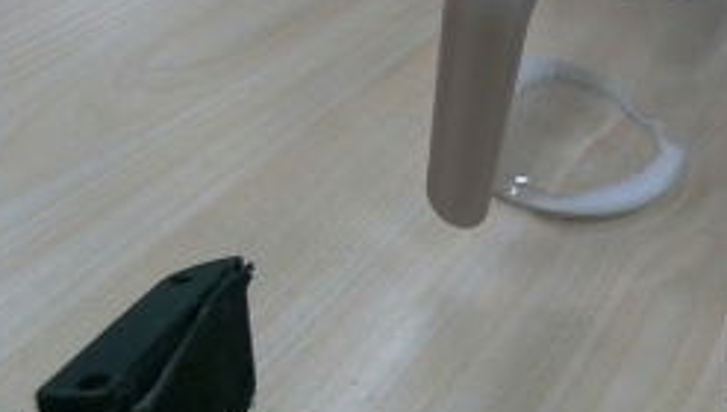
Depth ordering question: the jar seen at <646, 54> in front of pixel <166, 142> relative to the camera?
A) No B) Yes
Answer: B) Yes
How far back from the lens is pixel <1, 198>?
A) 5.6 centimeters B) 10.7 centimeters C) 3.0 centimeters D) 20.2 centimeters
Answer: D) 20.2 centimeters
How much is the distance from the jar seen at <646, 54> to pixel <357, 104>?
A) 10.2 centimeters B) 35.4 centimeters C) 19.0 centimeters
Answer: A) 10.2 centimeters
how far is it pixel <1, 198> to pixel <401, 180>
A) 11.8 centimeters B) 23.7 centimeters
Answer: A) 11.8 centimeters
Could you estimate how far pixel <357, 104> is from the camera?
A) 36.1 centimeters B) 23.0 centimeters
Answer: B) 23.0 centimeters
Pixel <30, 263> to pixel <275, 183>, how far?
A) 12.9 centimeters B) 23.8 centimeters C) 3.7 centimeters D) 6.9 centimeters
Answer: D) 6.9 centimeters
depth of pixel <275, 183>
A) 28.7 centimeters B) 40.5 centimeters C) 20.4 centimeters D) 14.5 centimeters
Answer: C) 20.4 centimeters
